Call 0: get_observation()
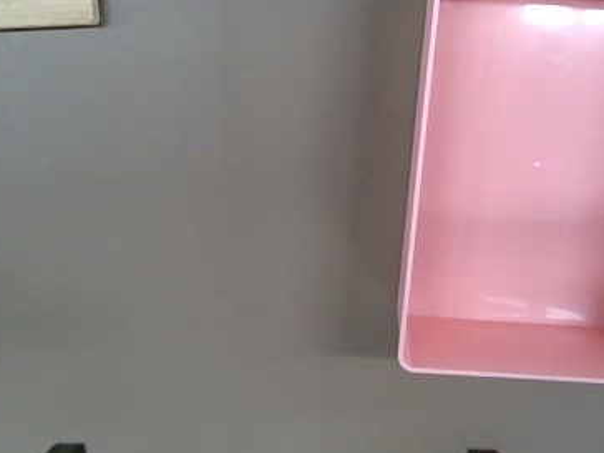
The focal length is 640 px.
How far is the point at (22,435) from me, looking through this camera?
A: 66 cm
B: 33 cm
A
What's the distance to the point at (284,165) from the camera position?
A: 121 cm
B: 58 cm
B
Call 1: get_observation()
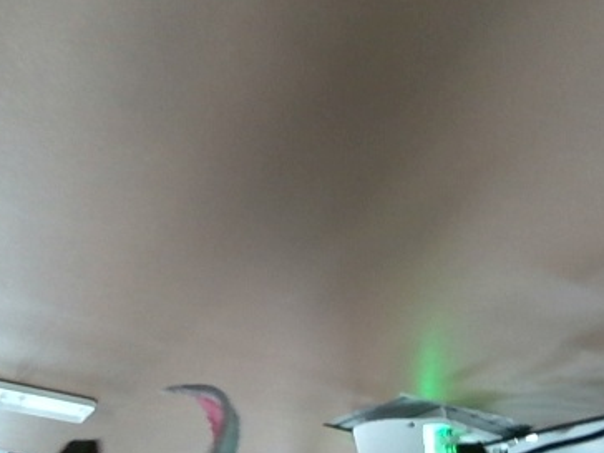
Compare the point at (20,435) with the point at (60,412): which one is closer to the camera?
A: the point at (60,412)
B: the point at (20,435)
A
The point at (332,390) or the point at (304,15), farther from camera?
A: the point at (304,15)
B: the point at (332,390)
B
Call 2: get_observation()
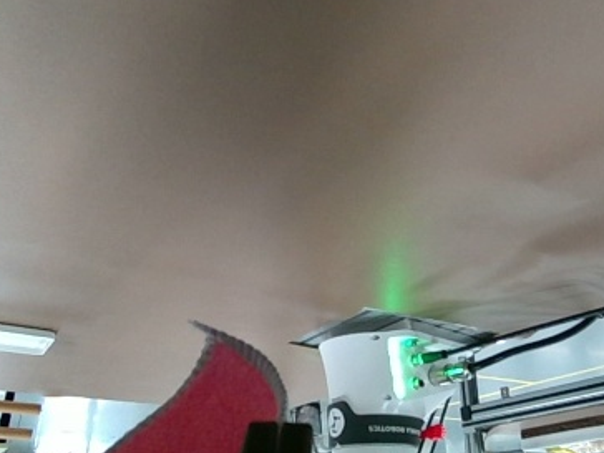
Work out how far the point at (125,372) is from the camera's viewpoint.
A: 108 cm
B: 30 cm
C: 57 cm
A
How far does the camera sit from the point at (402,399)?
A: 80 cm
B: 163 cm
A
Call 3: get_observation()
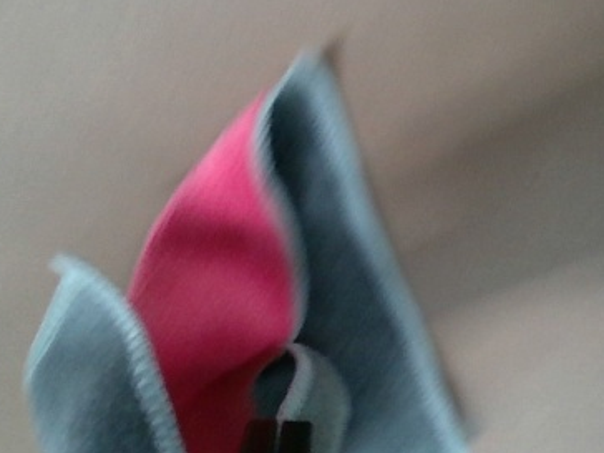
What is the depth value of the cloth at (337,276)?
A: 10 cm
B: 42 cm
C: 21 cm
C
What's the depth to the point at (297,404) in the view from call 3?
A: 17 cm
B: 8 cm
A
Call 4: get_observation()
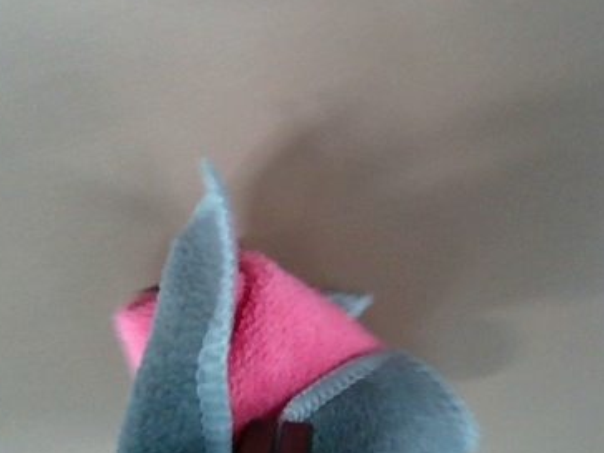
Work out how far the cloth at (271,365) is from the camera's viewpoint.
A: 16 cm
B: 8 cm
A
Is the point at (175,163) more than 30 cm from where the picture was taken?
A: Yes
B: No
B
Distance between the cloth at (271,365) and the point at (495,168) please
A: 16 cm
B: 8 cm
B
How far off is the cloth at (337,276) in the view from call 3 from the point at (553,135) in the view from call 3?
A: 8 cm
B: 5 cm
A
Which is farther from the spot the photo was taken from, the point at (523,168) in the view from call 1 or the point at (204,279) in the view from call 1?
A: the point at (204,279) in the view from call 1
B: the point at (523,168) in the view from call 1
A
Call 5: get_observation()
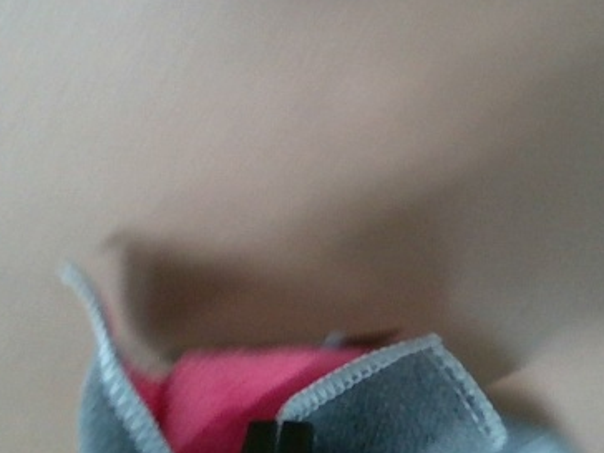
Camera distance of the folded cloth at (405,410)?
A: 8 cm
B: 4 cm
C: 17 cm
C
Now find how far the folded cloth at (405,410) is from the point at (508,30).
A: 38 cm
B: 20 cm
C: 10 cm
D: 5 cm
C
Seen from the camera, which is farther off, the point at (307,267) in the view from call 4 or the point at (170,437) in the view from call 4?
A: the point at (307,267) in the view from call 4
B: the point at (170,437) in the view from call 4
A
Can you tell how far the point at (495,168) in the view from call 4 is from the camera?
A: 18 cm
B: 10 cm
A
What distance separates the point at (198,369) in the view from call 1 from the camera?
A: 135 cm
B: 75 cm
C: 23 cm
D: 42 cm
B
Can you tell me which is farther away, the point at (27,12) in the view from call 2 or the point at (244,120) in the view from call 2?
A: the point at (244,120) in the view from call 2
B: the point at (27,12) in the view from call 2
A
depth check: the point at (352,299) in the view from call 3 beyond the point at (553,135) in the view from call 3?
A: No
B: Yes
B
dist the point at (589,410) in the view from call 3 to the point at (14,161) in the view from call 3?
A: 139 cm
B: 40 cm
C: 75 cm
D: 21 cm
D
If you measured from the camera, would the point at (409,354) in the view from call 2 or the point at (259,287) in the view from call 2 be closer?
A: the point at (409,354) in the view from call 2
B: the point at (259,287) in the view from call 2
B
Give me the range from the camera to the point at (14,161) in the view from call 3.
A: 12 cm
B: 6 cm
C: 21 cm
C
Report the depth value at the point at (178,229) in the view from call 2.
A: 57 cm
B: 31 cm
A
